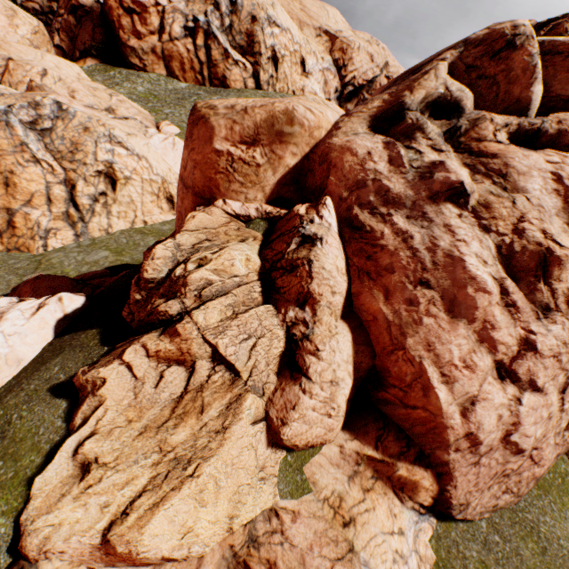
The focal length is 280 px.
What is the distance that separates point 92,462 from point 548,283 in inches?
357

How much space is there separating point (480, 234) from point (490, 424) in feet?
12.0

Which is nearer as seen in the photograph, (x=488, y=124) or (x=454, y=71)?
(x=488, y=124)

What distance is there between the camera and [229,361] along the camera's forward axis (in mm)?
5934

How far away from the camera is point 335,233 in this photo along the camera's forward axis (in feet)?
21.8

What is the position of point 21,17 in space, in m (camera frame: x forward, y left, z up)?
(36.19, 33.42, 33.98)

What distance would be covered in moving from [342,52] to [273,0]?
57.5 feet

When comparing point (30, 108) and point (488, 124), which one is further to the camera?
point (30, 108)

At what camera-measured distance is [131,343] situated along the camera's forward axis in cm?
583

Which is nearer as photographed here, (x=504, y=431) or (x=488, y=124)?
(x=504, y=431)

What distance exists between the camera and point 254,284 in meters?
6.50

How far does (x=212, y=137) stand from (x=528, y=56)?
28.2ft

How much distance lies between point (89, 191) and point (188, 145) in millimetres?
13669

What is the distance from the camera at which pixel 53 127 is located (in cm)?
1748

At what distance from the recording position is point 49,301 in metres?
7.76

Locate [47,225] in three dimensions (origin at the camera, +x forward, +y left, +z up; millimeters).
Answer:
(16750, 13950, 3481)

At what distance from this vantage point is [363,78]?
6456 cm

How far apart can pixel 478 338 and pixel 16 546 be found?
8573 millimetres

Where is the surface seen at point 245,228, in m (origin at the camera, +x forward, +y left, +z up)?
(7.54, 1.03, 1.50)

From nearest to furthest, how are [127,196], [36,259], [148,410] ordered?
[148,410] → [36,259] → [127,196]

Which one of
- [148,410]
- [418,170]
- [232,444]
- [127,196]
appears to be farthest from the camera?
[127,196]

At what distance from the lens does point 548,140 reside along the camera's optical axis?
698 centimetres

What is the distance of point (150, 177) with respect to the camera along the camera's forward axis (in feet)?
66.9
